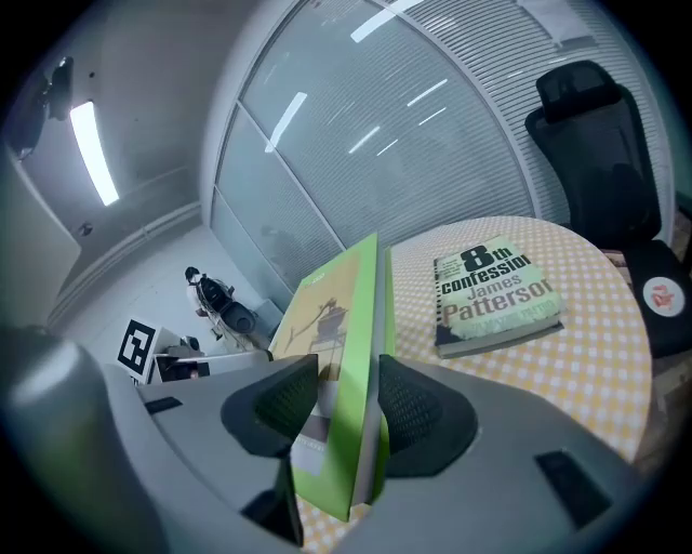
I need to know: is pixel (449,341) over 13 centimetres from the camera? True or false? true
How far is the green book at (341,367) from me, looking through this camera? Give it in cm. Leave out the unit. 10.5
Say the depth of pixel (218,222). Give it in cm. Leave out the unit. 194.9
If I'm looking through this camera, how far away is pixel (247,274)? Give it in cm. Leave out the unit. 238.9
